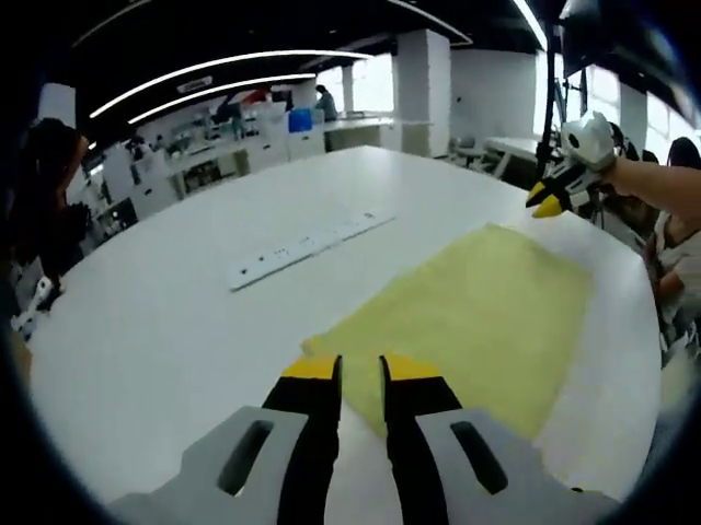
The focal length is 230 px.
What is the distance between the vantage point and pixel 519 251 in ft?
0.983

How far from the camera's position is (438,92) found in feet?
10.074

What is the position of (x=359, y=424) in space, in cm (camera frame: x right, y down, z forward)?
(0.0, 12.9, 14.5)

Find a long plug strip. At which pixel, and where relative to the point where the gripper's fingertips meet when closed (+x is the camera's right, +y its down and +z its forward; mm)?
(301, 243), offset (-87, -73, 226)

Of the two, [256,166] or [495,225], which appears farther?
[256,166]

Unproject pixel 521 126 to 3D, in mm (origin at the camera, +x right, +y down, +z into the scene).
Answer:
(2868, -2338, 2858)

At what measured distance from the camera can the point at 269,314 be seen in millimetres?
240

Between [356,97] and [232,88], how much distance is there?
3249 mm

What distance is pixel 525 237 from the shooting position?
1.097 ft

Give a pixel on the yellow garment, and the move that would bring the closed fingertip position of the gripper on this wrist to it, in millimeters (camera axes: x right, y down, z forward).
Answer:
(471, 317), offset (119, 12, 92)

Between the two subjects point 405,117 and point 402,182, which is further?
point 405,117

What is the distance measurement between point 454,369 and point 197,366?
0.826ft

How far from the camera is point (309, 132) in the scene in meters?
2.024

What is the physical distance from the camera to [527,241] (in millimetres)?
324

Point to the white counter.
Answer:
[164,328]

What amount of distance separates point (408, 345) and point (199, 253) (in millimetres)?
374

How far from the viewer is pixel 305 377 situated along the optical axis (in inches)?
3.39

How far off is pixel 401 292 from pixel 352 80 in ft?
20.376

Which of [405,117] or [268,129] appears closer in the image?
[268,129]

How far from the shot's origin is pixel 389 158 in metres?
0.786
